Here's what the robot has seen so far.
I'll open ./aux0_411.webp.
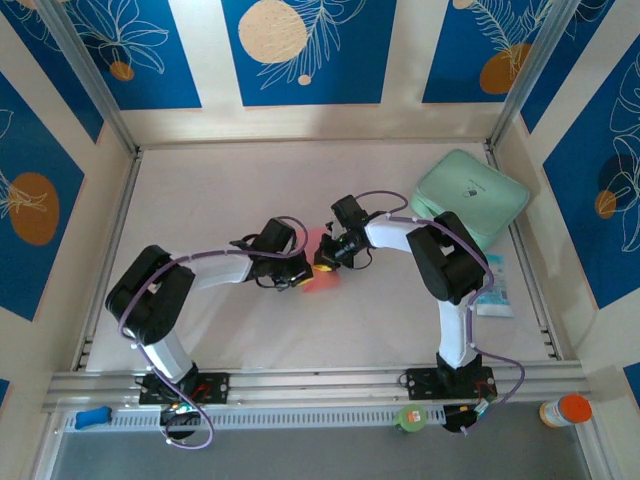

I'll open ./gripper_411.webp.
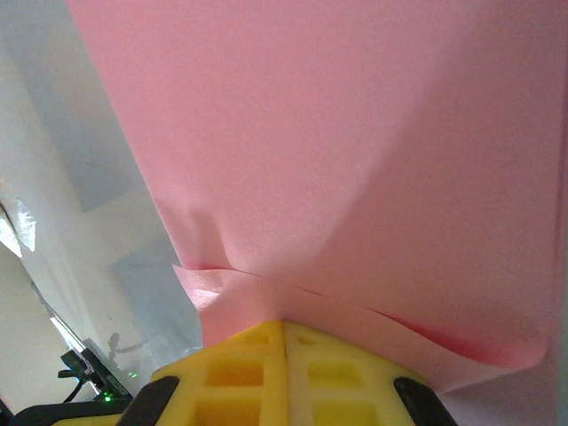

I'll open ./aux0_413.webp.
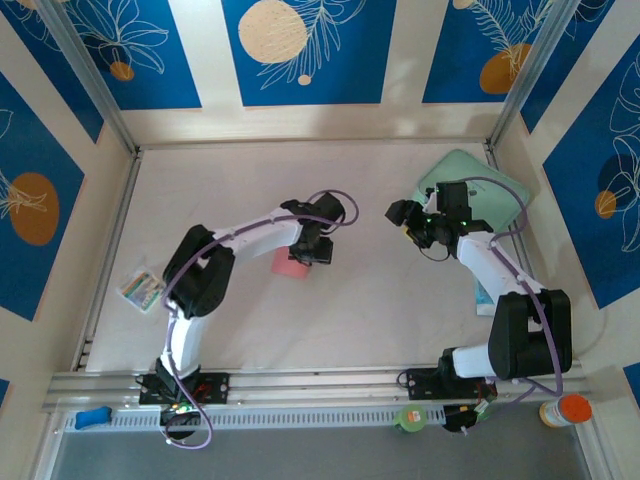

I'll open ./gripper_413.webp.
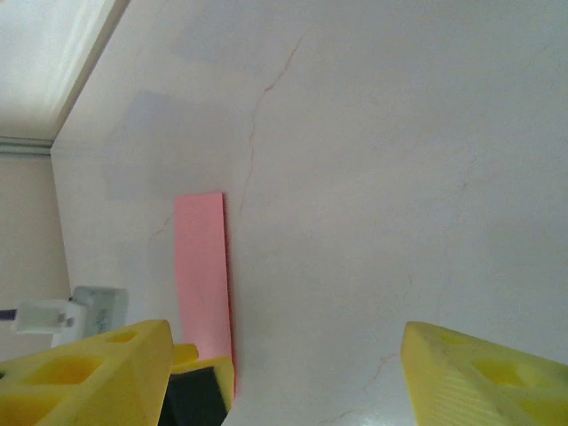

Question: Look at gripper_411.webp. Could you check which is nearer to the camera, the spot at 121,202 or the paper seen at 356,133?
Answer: the paper seen at 356,133

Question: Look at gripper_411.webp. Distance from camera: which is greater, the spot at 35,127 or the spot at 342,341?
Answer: the spot at 35,127

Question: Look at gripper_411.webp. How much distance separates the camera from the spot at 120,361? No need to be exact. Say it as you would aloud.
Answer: thirty-three centimetres

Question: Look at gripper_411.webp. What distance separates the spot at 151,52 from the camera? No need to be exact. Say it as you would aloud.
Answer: eight centimetres

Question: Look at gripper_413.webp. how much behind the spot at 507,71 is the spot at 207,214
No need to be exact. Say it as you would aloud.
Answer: eighteen centimetres

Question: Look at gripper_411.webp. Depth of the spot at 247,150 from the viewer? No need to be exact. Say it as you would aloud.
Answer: seven centimetres

